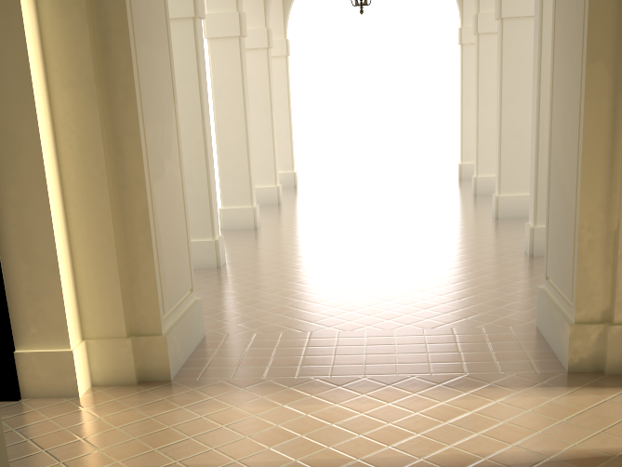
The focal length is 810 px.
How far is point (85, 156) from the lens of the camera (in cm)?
696

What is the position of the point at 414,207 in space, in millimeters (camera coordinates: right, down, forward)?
(2240, -528, 17978)

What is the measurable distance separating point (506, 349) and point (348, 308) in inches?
93.0

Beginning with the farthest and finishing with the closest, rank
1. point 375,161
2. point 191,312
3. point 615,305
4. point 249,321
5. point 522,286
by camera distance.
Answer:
point 375,161 → point 522,286 → point 249,321 → point 191,312 → point 615,305

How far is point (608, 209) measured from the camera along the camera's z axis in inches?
266

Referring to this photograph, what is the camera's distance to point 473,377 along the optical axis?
6.95 meters

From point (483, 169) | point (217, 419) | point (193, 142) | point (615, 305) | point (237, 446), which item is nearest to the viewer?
point (237, 446)

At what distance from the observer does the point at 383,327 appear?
8.65 m

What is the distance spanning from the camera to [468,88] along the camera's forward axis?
22994 mm

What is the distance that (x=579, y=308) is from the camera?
6.91 metres

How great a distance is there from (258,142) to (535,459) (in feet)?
50.0

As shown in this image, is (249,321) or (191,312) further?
(249,321)

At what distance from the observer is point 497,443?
18.3 feet

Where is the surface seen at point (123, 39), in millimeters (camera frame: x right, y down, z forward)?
(-1527, -1553, 6883)

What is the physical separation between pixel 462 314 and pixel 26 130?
4.91 metres

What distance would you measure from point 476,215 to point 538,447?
11.2m

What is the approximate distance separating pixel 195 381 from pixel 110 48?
2.90 meters

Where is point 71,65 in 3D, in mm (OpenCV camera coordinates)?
(-1951, -1345, 6852)

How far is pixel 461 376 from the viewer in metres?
6.99

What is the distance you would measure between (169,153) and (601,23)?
390 centimetres

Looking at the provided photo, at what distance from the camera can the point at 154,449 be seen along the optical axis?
5.75m

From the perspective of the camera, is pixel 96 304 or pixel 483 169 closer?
pixel 96 304
